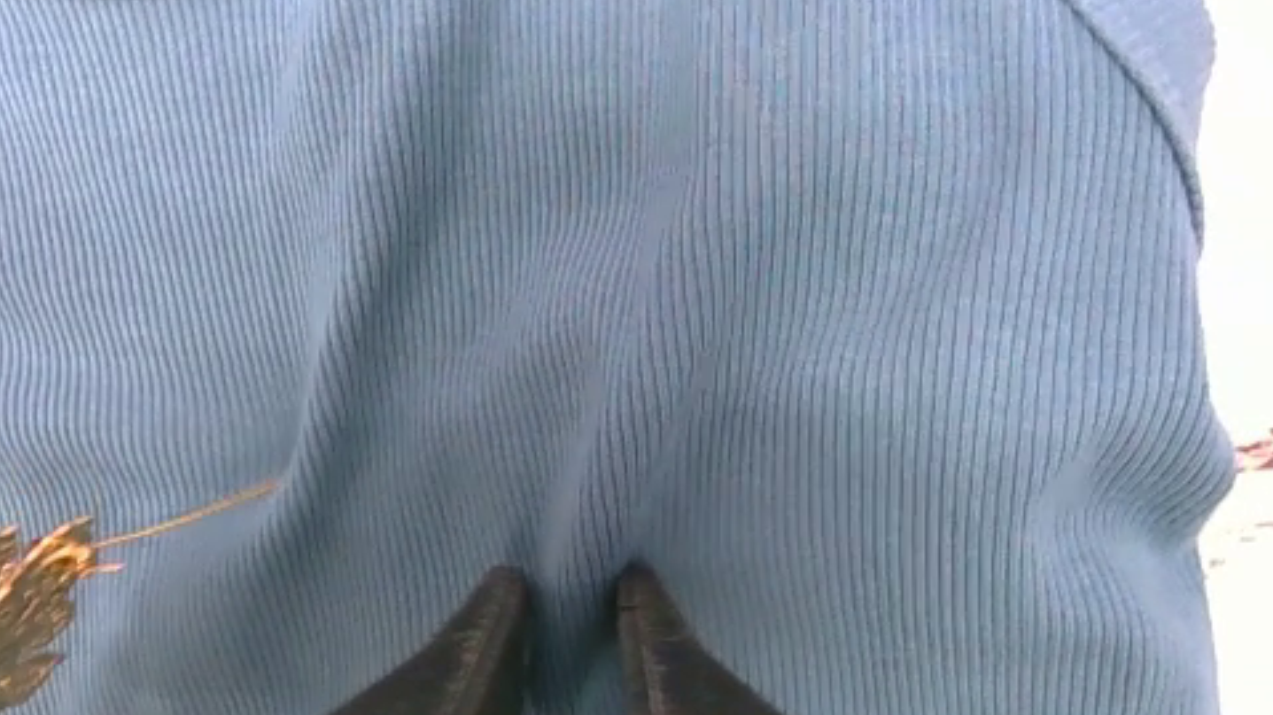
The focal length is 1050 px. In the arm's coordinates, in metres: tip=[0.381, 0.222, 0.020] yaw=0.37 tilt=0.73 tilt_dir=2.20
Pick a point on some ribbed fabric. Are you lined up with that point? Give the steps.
Ribbed fabric: pixel (580, 192)
Where the gripper would land if it went straight down: (570, 595)
Gap right in the image ~ 0.002 m
Gap up in the image ~ 0.056 m
Image right, in the arm's axes = (cos(yaw), sin(yaw)) = (cos(0.37), sin(0.37)) = (0.932, 0.362)
Image up, in the arm's axes = (-sin(yaw), cos(yaw)) = (-0.362, 0.932)
Move = gap right * image right + gap up * image up = 0.002 * (0.932, 0.362) + 0.056 * (-0.362, 0.932) = (-0.018, 0.053) m
Goal = tip + move = (0.381, 0.222) + (-0.018, 0.053) = (0.363, 0.275) m
Length of the move = sqrt((-0.018)**2 + 0.053**2) = 0.056 m
Lined up (within 0.02 m)? 0.056 >= 0.02, so no
